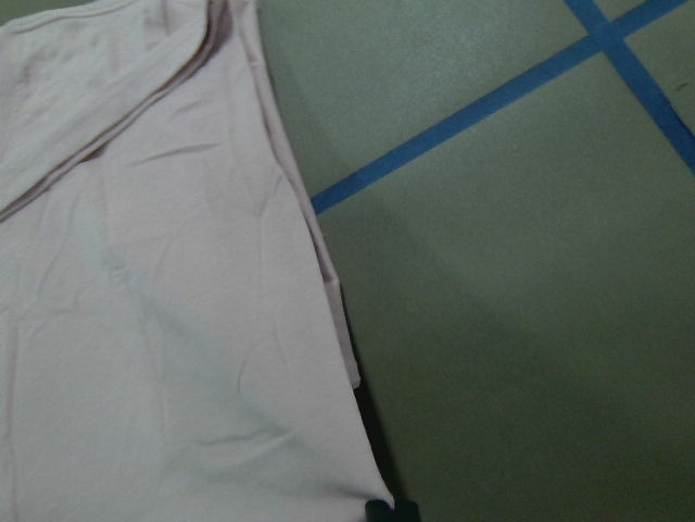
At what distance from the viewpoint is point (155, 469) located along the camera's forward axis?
0.840 ft

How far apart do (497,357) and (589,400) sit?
1.59 inches

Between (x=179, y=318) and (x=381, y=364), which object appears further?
(x=179, y=318)

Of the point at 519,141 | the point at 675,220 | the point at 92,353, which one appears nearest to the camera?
the point at 675,220

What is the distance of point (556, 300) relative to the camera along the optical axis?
0.728ft

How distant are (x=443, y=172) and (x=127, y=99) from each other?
8.08 inches

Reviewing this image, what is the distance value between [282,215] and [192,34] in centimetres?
13.6

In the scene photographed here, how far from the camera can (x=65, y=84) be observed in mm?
337

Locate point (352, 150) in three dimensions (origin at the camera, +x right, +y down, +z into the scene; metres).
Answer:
(0.002, -0.057, 0.266)

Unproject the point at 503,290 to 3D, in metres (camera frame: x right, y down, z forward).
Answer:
(0.071, 0.014, 0.230)

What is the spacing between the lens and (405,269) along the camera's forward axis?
0.246 meters

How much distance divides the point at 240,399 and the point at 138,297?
8.9cm

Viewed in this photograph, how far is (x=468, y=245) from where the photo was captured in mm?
238

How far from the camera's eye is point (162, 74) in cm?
30.9

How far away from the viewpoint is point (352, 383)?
243mm

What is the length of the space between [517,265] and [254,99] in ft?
0.556

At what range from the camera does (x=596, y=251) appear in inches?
8.66

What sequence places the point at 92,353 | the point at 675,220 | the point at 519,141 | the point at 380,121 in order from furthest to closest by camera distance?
the point at 92,353 → the point at 380,121 → the point at 519,141 → the point at 675,220

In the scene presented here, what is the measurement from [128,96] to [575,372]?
29.6 centimetres

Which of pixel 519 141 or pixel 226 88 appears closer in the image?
pixel 519 141

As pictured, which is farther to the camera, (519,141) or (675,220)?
(519,141)

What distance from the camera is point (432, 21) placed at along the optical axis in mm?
264

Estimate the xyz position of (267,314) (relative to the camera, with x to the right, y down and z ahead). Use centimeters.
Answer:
(-4.0, 2.7, 24.9)
